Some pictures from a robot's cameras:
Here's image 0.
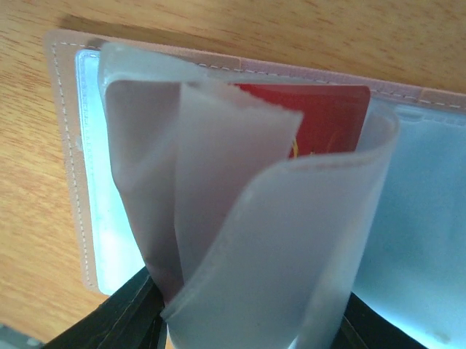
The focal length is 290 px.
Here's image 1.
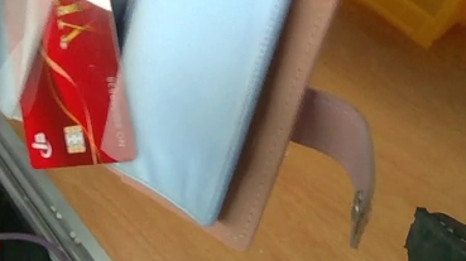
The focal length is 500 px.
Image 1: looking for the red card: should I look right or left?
left
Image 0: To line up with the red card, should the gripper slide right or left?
right
